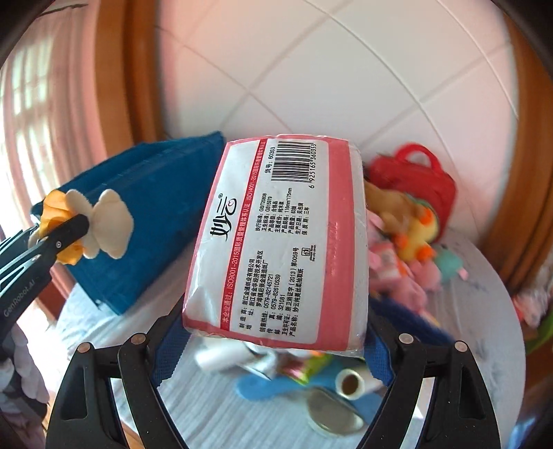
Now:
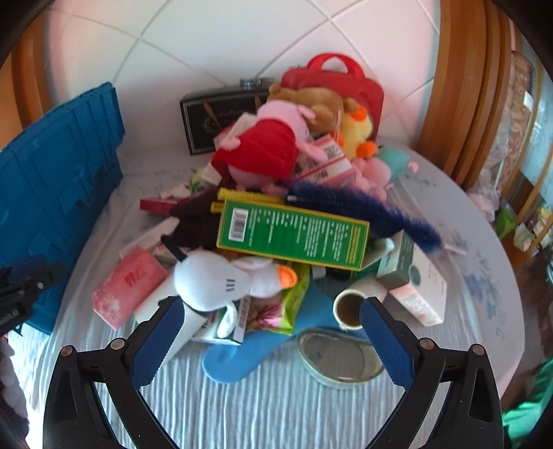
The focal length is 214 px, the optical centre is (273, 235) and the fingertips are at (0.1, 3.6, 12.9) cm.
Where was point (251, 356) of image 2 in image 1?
[272, 389]
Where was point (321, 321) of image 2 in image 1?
[328, 384]
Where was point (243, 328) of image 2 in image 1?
[275, 371]
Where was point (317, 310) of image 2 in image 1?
[329, 376]
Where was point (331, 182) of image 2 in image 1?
[374, 286]
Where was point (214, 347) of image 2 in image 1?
[251, 375]
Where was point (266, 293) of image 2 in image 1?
[300, 354]
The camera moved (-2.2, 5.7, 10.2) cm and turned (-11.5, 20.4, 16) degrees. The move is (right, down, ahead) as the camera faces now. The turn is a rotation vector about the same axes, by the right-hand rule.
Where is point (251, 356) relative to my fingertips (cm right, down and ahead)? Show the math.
Match in image 1: (272, 389)
Lens distortion: too large to triangulate
Estimated depth ≈ 22.0 cm
Right of the camera ≈ -2.5 cm
Down from the camera ≈ 14.1 cm
Offset = (right, down, depth) - fingertips = (-2.5, 14.1, 22.0) - (0.1, 3.6, 12.9) = (-2.6, 10.5, 9.1) cm
Between the fingers? no
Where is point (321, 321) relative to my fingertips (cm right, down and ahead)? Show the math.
Match in image 1: (328, 384)
Lens distortion: too large to triangulate
Estimated depth ≈ 24.3 cm
Right of the camera ≈ 6.0 cm
Down from the camera ≈ 10.5 cm
Offset = (right, down, depth) - fingertips = (6.0, 10.5, 24.3) - (0.1, 3.6, 12.9) = (5.9, 6.9, 11.4) cm
Between the fingers? no
